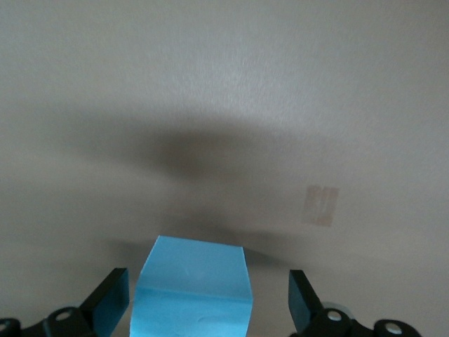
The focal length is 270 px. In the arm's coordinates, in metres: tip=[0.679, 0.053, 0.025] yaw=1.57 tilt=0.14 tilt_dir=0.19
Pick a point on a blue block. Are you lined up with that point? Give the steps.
Blue block: at (193, 287)
Spot straight below the gripper: (209, 274)
Gap right in the picture ~ -0.008 m
Gap up in the picture ~ 0.005 m (measured in the arm's xy plane; from this camera angle, the point appears below the landing spot)
Picture right, in the arm's axes = (cos(yaw), sin(yaw)) = (cos(1.57), sin(1.57)) = (0.001, 1.000)
Picture up, in the arm's axes = (-sin(yaw), cos(yaw)) = (-1.000, 0.001)
Move = gap right * picture right + gap up * picture up = -0.008 * (0.001, 1.000) + 0.005 * (-1.000, 0.001) = (-0.005, -0.008) m
New position = tip + move = (0.679, 0.053) + (-0.005, -0.008) = (0.674, 0.045) m
Distance to move = sqrt((-0.005)**2 + (-0.008)**2) = 0.009 m
Lined up (within 0.02 m)? 0.009 < 0.02, so yes
